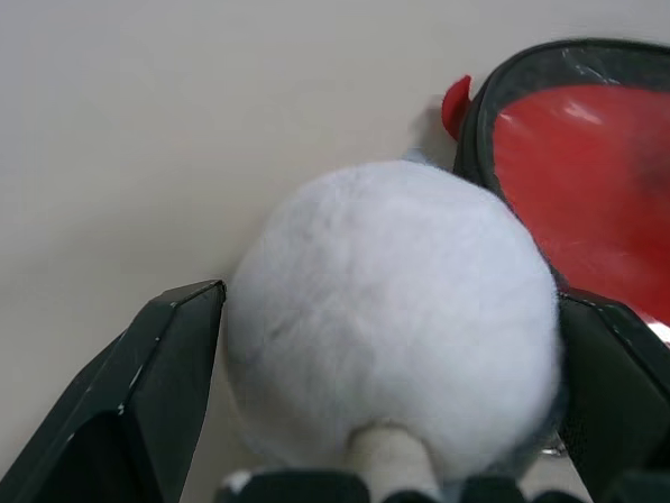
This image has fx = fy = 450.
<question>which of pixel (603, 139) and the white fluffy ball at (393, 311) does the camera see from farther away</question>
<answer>Pixel (603, 139)</answer>
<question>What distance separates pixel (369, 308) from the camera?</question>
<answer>Around 7.1 cm</answer>
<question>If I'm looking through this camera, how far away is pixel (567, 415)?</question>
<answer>Around 8.1 cm</answer>
